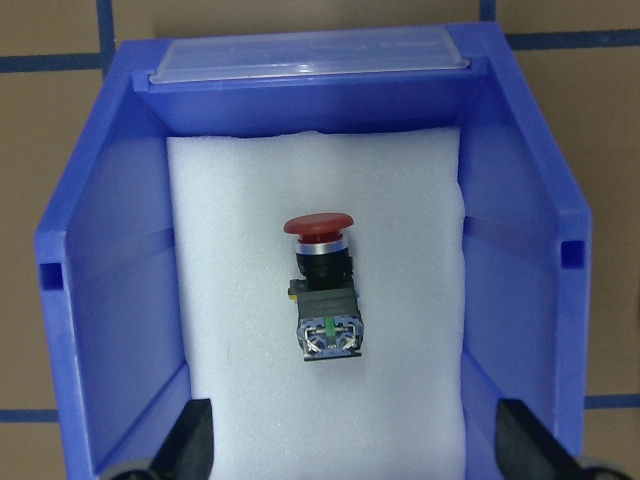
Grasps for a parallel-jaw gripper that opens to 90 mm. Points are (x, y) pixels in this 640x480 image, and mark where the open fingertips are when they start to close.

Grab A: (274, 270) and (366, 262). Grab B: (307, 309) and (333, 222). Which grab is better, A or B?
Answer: A

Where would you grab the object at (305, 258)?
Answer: [[273, 289], [371, 277]]

